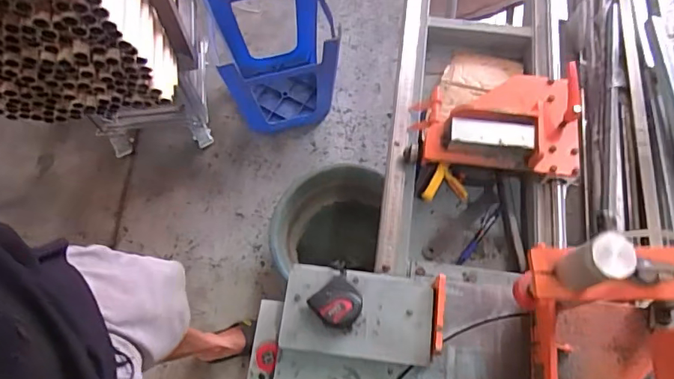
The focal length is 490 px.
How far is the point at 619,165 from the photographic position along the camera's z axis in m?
1.455

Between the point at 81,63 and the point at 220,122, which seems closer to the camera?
the point at 81,63

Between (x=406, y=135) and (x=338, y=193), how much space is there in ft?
2.022

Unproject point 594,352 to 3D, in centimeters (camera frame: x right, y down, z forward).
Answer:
(34.7, 21.9, 65.9)

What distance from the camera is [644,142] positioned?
1.470m

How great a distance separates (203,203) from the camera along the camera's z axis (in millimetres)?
1503

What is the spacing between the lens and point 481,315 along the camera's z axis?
2.279 ft

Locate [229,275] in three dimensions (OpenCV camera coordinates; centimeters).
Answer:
(-31.0, 24.7, 141.2)

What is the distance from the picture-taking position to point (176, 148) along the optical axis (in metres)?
1.575

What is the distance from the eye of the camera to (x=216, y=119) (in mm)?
1564

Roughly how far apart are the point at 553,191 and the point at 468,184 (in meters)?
0.142

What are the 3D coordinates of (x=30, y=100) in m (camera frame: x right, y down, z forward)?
(-0.624, -0.181, 0.995)

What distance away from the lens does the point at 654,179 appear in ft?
4.615

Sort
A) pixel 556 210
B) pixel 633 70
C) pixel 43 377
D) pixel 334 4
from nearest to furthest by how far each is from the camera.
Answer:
pixel 43 377
pixel 556 210
pixel 633 70
pixel 334 4

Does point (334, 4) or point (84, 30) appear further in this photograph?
point (334, 4)

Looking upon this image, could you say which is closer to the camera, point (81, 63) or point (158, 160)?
point (81, 63)

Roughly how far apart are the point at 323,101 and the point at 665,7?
1168 millimetres

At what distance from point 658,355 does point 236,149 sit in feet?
4.475

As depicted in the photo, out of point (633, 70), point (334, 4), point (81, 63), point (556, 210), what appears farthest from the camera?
point (334, 4)

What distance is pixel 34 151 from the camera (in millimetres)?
1606

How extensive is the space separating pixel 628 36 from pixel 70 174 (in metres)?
1.891

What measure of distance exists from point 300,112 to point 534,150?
3.156 feet

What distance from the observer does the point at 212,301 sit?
137.2 centimetres
